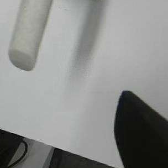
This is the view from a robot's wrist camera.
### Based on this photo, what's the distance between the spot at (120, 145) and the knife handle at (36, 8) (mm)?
Somewhere around 91 millimeters.

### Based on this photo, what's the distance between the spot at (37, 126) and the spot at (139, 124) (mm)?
Somewhere around 251 millimeters.

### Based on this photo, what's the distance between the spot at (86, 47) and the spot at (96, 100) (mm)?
Somewhere around 64 millimeters.

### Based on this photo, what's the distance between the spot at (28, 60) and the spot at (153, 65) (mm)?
Somewhere around 187 millimeters.

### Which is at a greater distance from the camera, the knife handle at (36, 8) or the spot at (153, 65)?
The spot at (153, 65) is further.

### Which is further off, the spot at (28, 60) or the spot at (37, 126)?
Probably the spot at (37, 126).

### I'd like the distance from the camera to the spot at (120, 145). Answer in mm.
The depth is 120 millimeters.

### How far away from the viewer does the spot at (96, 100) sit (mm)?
Depth: 326 millimeters.

